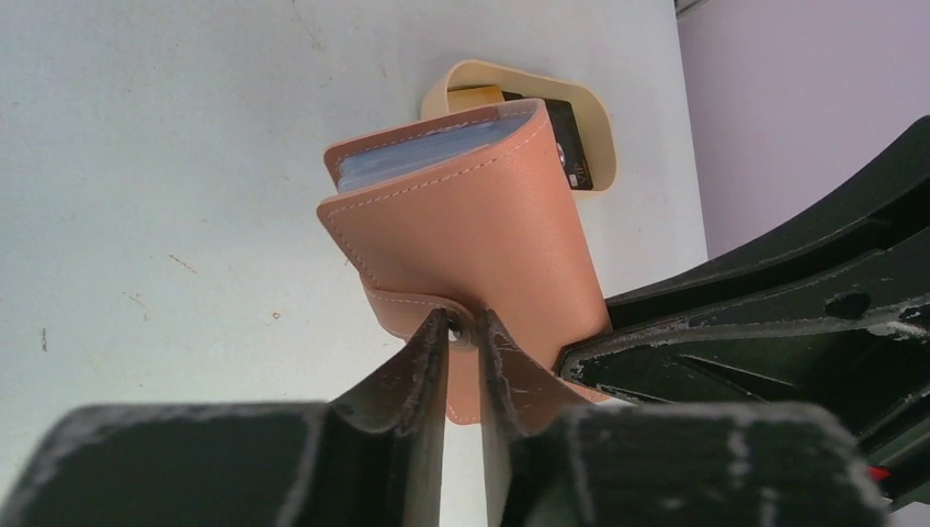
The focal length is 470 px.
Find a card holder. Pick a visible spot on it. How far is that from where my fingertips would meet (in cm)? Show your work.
Where the fingertips would meet: at (462, 321), depth ≈ 14.9 cm
Card holder: at (453, 227), depth ≈ 13.0 cm
Ahead = object depth - fingertip depth = 13.0 - 14.9 = -1.9 cm
Right of the fingertips ≈ -0.2 cm
Down from the fingertips ≈ -2.8 cm
Distance = √(ahead² + right² + down²) = √((-1.9)² + (-0.2)² + (-2.8)²) = 3.4 cm
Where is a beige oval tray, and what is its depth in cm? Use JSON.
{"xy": [469, 74], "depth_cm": 36.0}
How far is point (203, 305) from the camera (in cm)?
26.0
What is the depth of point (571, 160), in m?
0.43
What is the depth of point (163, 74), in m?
0.27
